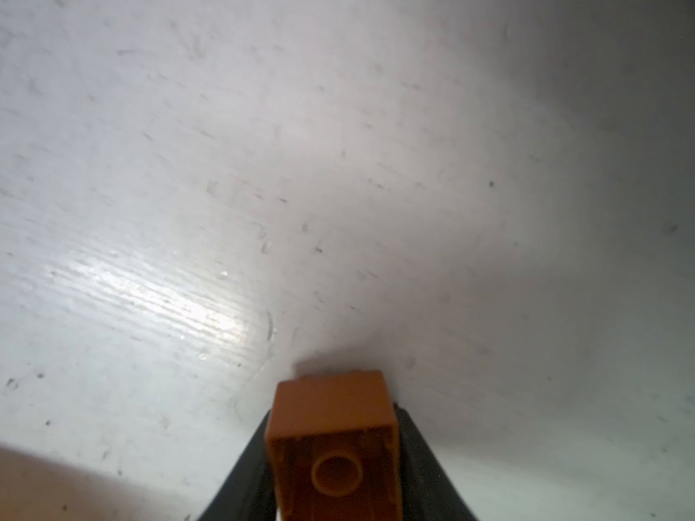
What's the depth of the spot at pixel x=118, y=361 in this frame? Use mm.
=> 86 mm
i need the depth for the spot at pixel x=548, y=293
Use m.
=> 0.091 m
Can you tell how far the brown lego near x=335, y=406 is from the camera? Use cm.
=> 7.8 cm
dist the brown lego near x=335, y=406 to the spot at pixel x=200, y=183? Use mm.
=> 65 mm
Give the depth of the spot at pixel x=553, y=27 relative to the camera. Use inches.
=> 2.9 in
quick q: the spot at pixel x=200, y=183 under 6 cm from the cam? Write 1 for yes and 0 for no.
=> 0
